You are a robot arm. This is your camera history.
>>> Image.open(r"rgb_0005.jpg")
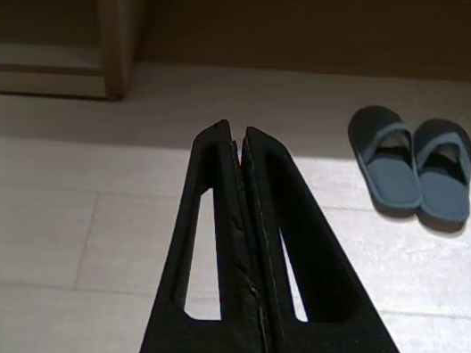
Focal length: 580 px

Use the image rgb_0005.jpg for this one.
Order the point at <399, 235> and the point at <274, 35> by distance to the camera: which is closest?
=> point at <399, 235>
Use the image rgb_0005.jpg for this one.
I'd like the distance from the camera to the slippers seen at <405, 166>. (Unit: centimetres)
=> 104.7
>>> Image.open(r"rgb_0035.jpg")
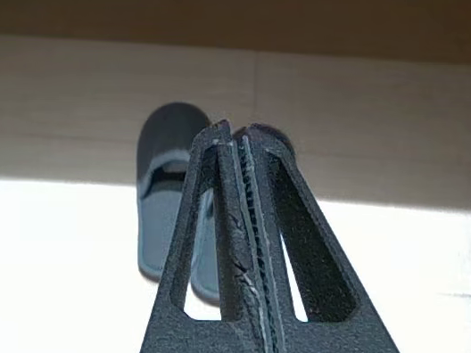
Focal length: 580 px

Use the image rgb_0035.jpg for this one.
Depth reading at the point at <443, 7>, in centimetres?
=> 99.4
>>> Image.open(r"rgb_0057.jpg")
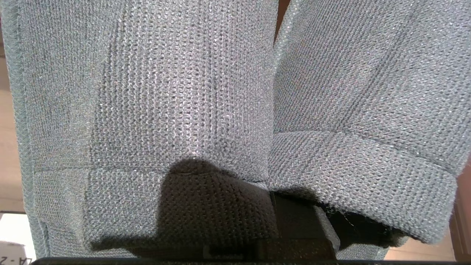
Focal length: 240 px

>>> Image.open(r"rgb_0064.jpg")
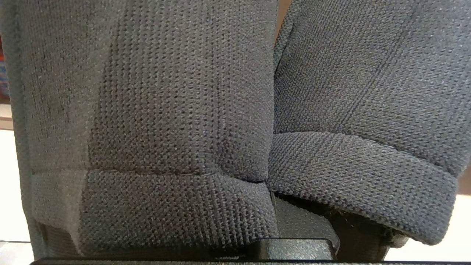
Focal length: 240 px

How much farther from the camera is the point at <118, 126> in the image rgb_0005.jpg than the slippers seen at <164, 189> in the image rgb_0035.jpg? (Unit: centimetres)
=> 33.4
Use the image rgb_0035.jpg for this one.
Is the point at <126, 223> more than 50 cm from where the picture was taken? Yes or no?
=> Yes.
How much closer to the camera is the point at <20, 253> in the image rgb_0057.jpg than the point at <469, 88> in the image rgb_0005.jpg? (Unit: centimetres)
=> 88.1
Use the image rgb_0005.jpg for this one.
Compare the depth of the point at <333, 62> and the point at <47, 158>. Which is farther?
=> point at <333, 62>
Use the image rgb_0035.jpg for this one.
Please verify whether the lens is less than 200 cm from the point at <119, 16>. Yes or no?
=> Yes.
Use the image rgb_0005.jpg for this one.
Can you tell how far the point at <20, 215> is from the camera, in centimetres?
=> 93.6
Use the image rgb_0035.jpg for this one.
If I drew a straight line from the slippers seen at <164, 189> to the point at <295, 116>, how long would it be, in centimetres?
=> 23.6
